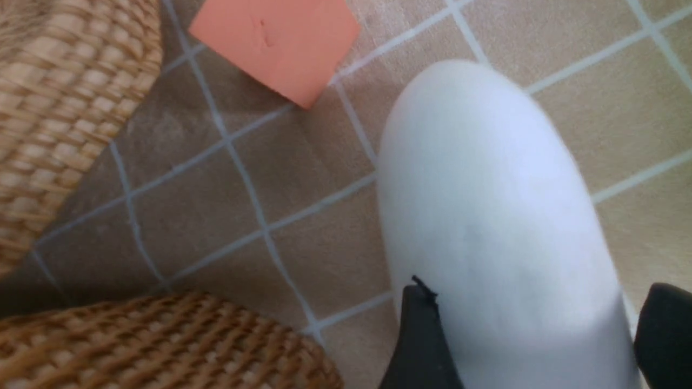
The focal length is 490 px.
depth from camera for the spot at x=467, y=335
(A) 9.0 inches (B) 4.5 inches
(B) 4.5 inches

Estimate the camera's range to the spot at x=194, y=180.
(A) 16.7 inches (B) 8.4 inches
(B) 8.4 inches

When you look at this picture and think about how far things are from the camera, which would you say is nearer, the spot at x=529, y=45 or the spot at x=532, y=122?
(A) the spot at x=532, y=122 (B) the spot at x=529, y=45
(A) the spot at x=532, y=122

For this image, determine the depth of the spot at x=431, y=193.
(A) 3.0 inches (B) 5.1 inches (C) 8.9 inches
(B) 5.1 inches

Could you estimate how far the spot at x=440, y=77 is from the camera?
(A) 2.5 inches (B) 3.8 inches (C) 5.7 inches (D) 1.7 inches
(C) 5.7 inches

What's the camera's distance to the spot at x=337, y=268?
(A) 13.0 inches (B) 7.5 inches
(B) 7.5 inches

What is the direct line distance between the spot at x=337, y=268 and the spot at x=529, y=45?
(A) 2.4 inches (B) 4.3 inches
(B) 4.3 inches

